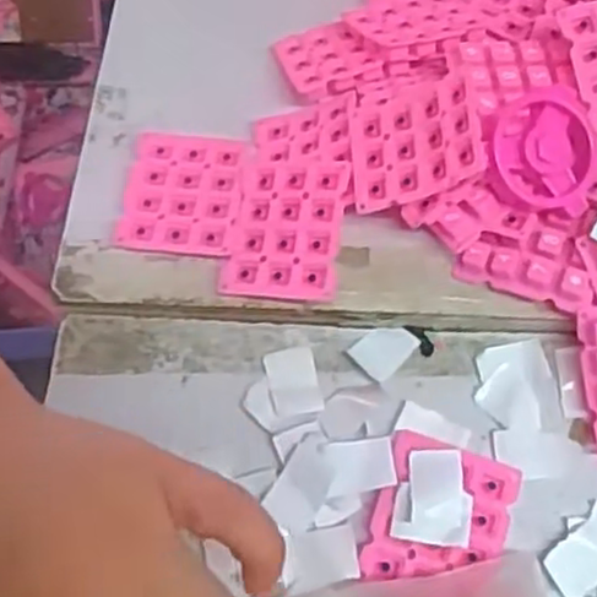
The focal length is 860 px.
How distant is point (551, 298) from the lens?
1.167ft

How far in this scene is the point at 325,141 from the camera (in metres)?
0.38

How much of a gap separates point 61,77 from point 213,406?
595 millimetres

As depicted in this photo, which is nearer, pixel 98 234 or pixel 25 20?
pixel 98 234

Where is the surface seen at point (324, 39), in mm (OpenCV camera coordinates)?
(13, -129, 418)

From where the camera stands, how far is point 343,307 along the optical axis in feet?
1.20

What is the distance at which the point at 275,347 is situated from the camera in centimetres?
37.7

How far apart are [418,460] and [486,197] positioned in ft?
0.36

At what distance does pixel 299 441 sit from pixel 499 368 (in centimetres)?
8.9

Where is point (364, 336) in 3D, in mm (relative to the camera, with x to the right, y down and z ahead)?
(29, 16, 376)

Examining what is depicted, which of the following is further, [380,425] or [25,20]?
[25,20]

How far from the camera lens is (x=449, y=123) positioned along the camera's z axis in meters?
0.34

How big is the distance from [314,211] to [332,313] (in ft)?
0.14

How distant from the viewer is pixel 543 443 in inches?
13.91

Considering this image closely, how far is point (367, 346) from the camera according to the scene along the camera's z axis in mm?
374

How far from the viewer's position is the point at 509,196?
35.4 centimetres

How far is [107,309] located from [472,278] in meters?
0.16

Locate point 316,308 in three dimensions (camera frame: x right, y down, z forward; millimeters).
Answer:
(9, 3, 368)

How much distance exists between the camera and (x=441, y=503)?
33.8 centimetres

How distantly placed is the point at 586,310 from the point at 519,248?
0.125 ft
